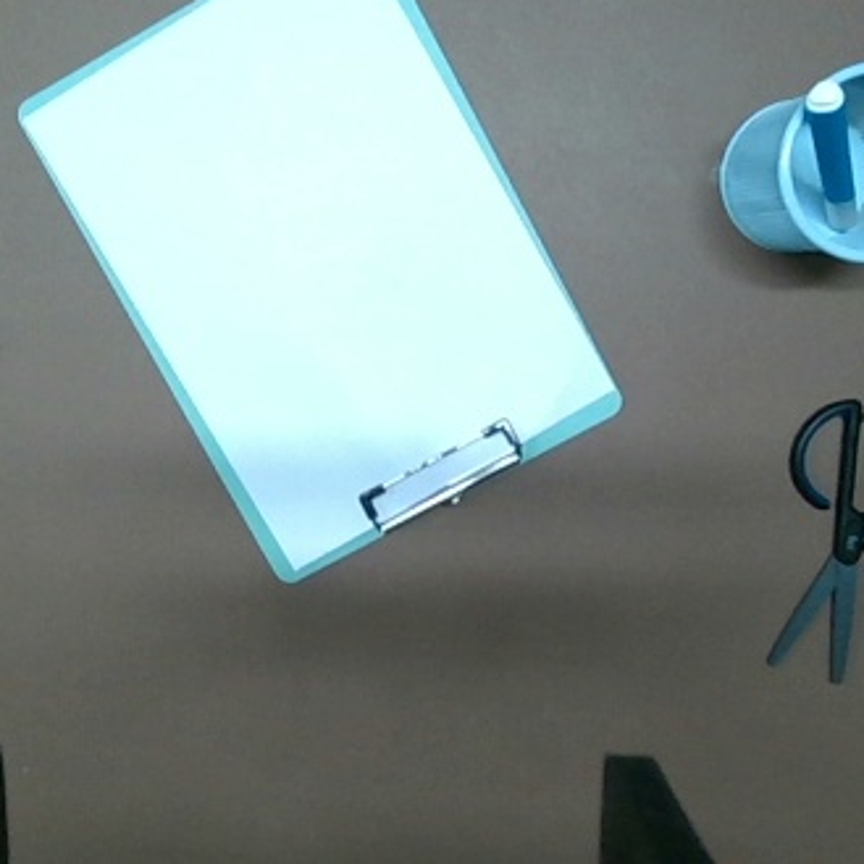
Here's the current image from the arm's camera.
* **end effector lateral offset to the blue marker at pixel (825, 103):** 8.1 inches right
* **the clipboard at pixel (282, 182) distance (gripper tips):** 17.4 inches
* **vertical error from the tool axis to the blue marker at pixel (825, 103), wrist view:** 6.3 inches up
